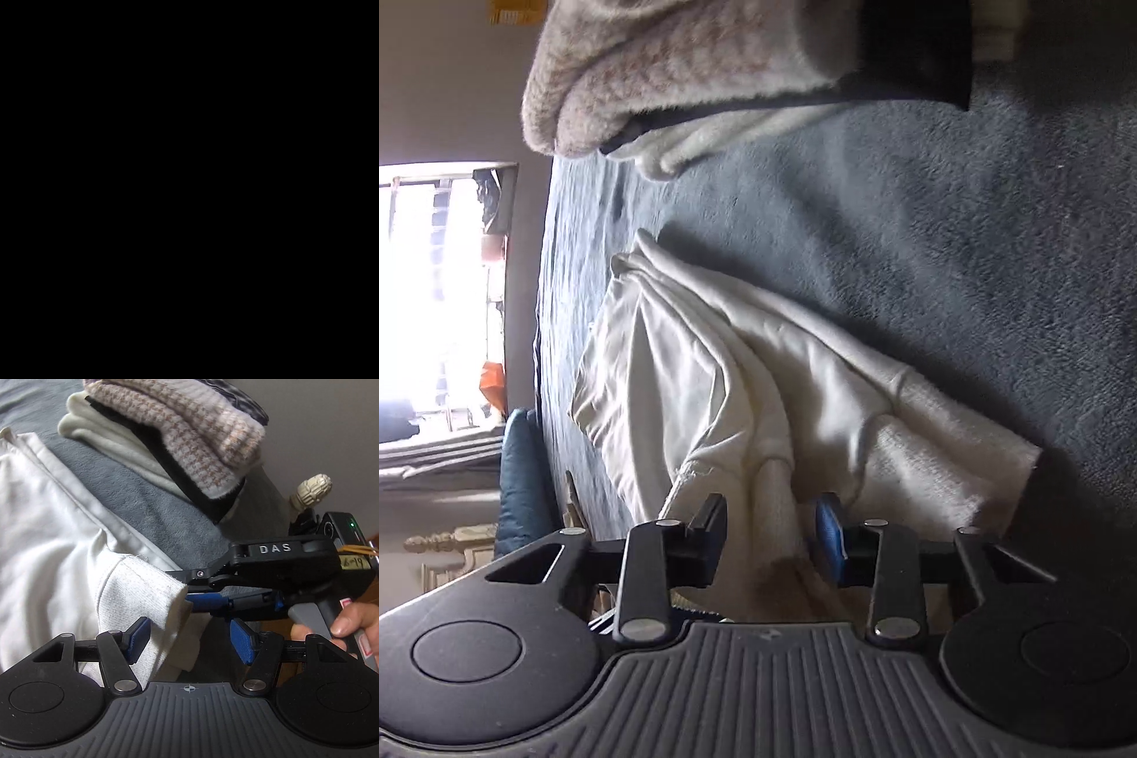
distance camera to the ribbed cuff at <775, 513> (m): 0.14
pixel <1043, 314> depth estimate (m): 0.11
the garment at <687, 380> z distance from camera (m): 0.31
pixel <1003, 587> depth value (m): 0.06
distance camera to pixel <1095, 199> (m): 0.09
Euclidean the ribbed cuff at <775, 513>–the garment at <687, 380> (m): 0.18
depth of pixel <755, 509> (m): 0.15
